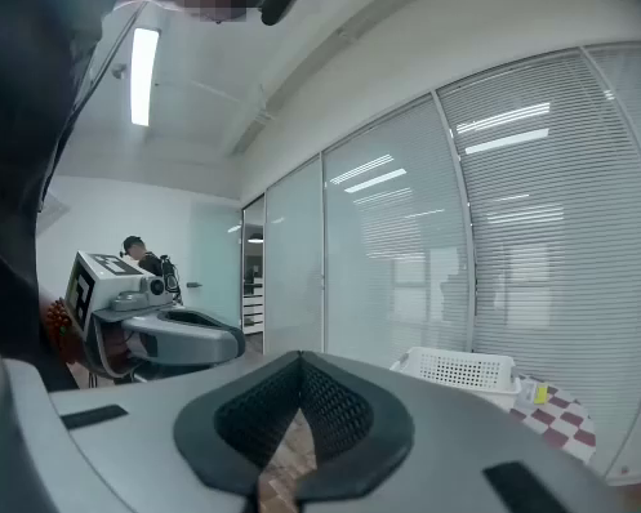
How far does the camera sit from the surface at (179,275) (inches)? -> approx. 98.5 in
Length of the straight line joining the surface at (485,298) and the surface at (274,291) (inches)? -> approx. 80.8 in
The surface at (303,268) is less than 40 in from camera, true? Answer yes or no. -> no
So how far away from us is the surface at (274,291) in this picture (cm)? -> approx. 230.3 cm
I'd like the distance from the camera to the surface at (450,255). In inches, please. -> approx. 40.2 in
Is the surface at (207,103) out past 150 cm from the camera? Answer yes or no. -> yes
